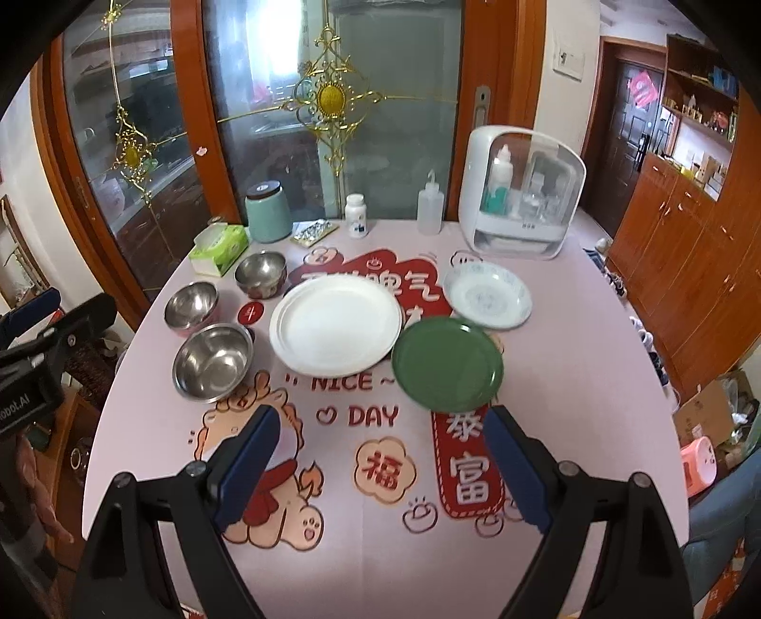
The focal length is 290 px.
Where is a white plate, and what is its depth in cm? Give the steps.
Location: (334, 325)
Edge pixels: (269, 334), (402, 317)
Apparent size = √((402 − 269)² + (334 − 317)²) = 134 px
Actual size ≈ 23.0 cm
Depth = focal length × actual size ÷ apparent size = 290 × 23.0 ÷ 134 = 49.8 cm
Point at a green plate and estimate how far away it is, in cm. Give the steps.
Location: (447, 366)
Edge pixels: (397, 340), (497, 390)
Apparent size = √((497 − 397)² + (390 − 340)²) = 112 px
Actual size ≈ 17.5 cm
Depth = focal length × actual size ÷ apparent size = 290 × 17.5 ÷ 112 = 45.3 cm
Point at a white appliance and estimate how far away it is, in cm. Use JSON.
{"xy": [529, 222], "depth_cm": 54.2}
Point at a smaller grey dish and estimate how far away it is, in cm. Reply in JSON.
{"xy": [260, 274], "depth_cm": 55.3}
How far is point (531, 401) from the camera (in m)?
0.406
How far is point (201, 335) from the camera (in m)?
0.435
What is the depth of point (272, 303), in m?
0.546
